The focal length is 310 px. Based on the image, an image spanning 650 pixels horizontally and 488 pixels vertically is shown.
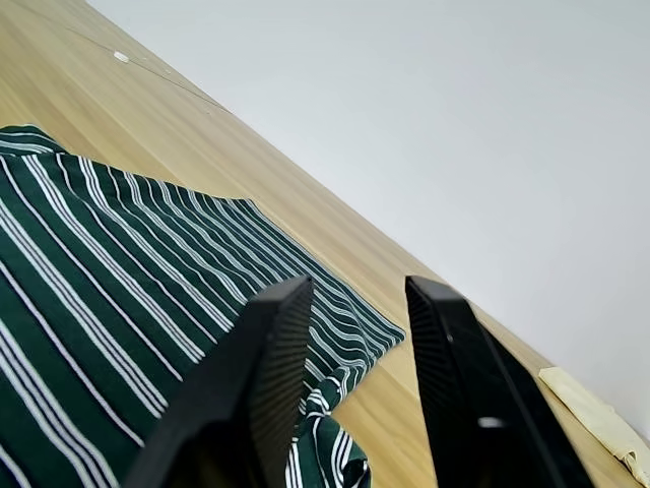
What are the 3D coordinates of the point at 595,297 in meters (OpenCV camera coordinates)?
(0.510, 0.071, 0.600)

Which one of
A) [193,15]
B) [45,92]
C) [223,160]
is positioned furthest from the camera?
[193,15]

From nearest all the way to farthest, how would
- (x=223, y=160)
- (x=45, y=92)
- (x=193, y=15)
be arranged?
(x=45, y=92)
(x=223, y=160)
(x=193, y=15)

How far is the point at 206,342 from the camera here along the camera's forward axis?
0.200 meters

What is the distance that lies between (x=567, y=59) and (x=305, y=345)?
2.356ft

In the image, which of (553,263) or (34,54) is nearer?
(34,54)

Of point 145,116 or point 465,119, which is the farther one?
point 465,119

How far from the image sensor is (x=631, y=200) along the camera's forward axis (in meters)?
0.552

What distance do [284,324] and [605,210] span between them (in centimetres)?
72.4

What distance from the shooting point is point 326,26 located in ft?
2.110

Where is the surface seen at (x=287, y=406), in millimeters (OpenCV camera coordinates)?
(-11, 35, 75)

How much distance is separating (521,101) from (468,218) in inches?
9.03

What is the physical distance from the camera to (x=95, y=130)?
1.118ft

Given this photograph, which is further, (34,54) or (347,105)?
(347,105)

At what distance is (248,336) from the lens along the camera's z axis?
6.6cm

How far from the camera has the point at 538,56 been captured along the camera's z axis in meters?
0.547

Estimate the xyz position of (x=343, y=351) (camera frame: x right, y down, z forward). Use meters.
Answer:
(0.009, 0.083, 0.284)

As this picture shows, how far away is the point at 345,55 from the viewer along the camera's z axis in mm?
645

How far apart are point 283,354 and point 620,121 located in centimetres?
74.0

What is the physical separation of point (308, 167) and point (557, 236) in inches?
21.19

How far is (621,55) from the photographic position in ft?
1.668

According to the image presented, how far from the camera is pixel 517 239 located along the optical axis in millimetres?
625
